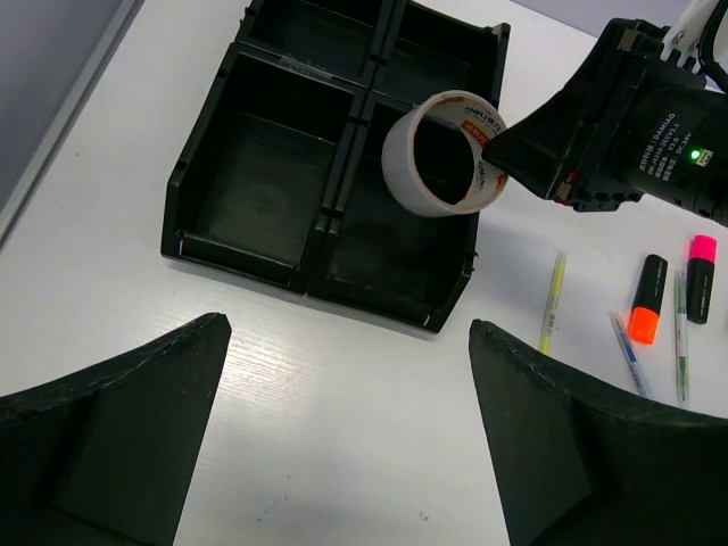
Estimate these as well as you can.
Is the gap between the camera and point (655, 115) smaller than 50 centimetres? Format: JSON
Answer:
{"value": true}
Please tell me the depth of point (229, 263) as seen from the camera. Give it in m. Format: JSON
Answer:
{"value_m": 0.360}
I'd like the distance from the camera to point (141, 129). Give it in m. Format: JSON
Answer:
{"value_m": 0.410}
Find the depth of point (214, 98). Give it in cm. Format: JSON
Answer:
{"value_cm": 34.7}
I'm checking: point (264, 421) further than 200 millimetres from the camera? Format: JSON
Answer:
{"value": true}
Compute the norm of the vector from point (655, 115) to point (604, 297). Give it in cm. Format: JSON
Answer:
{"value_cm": 29.0}
